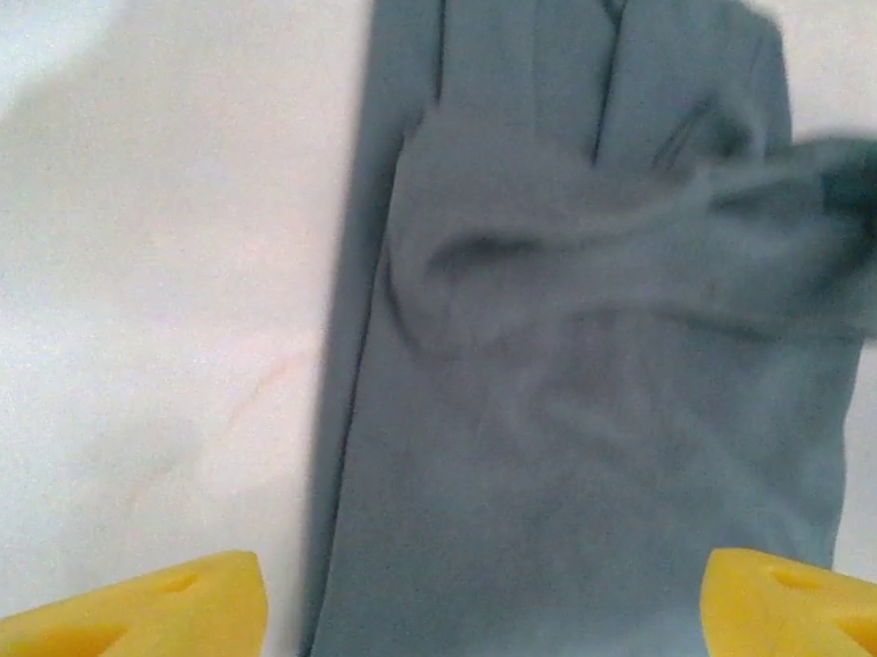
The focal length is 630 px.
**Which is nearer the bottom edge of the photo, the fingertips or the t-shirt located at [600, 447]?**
the fingertips

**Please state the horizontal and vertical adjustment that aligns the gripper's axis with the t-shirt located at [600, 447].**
4.8 centimetres right, 7.2 centimetres down

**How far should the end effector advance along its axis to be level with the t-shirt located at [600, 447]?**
13.9 centimetres

